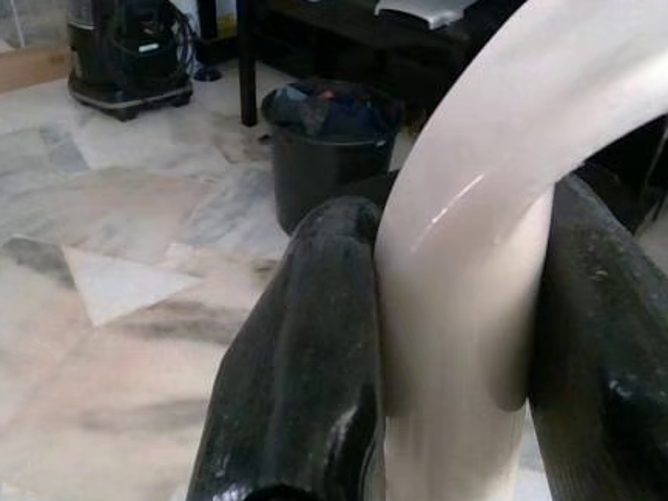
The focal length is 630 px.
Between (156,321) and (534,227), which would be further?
(156,321)

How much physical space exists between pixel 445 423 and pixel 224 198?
1356mm

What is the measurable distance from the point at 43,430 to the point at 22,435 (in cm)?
2.9

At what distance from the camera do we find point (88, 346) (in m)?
1.06

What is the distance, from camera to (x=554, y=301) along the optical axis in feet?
0.22

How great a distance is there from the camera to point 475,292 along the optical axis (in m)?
0.07

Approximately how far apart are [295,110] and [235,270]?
0.33 meters

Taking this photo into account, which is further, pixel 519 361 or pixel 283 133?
pixel 283 133

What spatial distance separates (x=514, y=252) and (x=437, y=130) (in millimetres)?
16

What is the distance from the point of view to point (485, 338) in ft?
0.24

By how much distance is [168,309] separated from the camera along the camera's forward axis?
113.6cm

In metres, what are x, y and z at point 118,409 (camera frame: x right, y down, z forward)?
(-0.328, 0.241, 0.972)

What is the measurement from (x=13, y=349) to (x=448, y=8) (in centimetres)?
96.1

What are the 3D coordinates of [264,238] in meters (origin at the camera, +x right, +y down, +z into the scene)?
(-0.143, -0.027, 1.307)

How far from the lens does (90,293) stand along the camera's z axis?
115.7 cm

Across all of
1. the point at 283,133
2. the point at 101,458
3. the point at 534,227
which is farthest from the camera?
the point at 283,133

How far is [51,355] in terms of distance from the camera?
104.4cm

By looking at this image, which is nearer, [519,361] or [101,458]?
[519,361]

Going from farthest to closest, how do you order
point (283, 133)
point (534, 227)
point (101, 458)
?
point (283, 133), point (101, 458), point (534, 227)

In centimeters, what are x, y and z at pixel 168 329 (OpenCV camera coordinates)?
(-28.6, 13.5, 110.0)

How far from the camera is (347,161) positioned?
114.1 centimetres

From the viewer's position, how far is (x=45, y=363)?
1.03 meters
